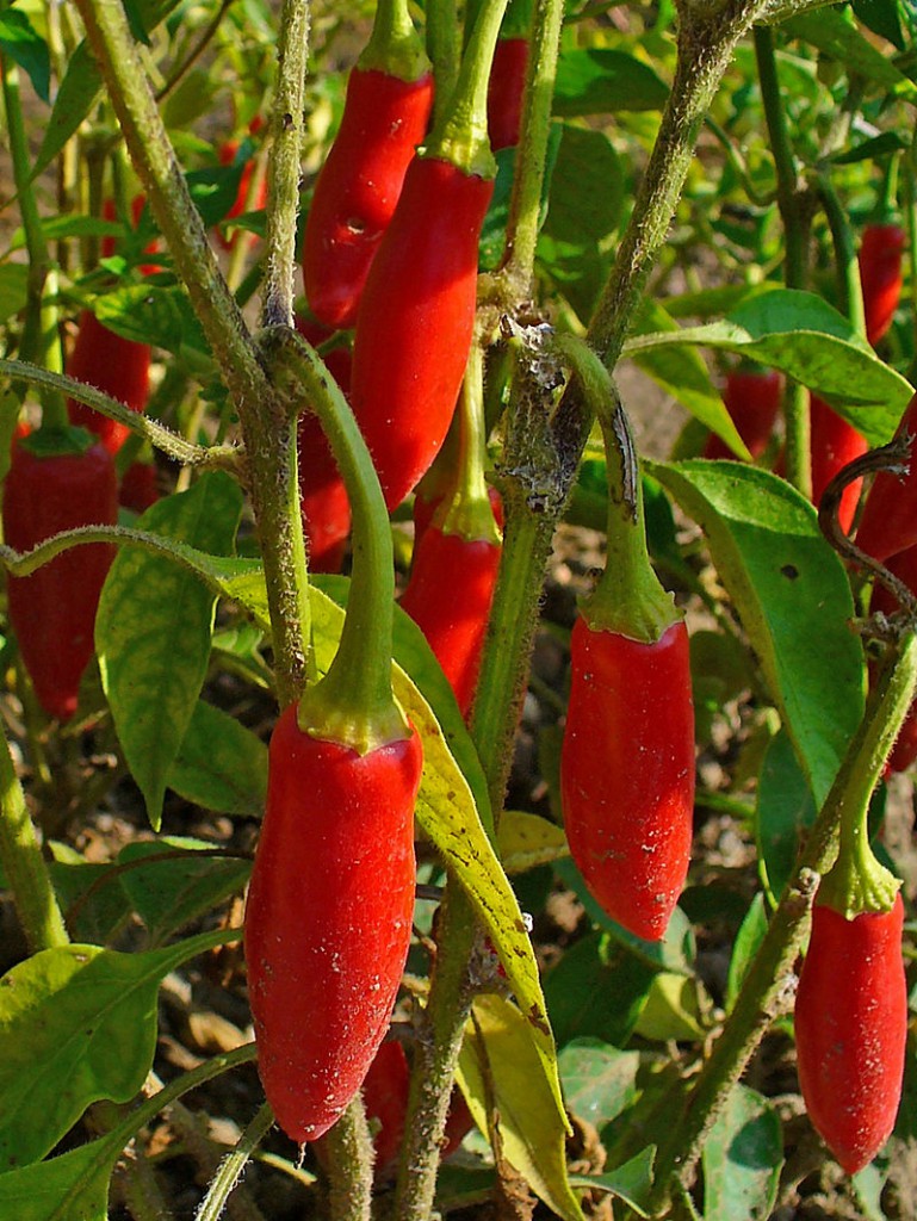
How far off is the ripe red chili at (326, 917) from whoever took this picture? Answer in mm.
Approximately 353 mm.

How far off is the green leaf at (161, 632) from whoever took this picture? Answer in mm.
Approximately 459 mm.

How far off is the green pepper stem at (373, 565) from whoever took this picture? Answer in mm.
Approximately 346 mm.

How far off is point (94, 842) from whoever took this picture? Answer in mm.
Approximately 702 mm.

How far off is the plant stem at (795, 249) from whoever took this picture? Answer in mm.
Approximately 585 mm.

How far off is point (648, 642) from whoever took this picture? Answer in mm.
Approximately 392 mm.

